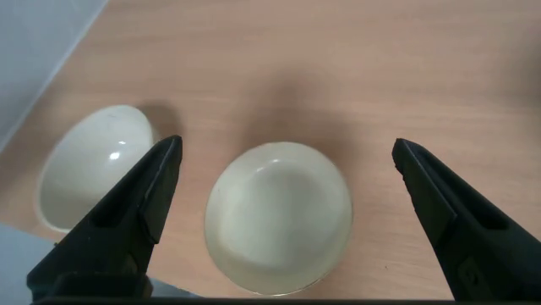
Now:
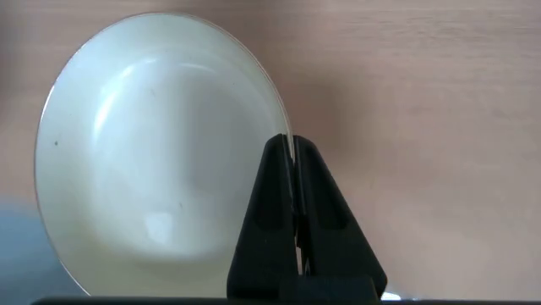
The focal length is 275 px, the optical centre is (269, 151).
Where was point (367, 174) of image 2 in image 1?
[383, 259]
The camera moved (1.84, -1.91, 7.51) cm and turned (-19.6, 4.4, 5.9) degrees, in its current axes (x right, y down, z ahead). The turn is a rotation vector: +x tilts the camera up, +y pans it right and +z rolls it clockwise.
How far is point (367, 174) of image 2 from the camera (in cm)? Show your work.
Match in image 1: (383, 259)
Lens distortion: small
Corrected for the turn = (383, 259) rotated by (19.6, -4.4, -5.9) degrees = (358, 149)
Parallax in y = 149 - 174 = -25 px
Pixels from centre = 149 - 151 = -2 px
Depth = (focal length * move down - pixels from centre * move ahead) / parallax = (275 * (-1.91) - (-2) * 7.51) / (-25) = (-525.25 - (-15.02)) / (-25) = -510.23 / (-25) = 20.4 cm
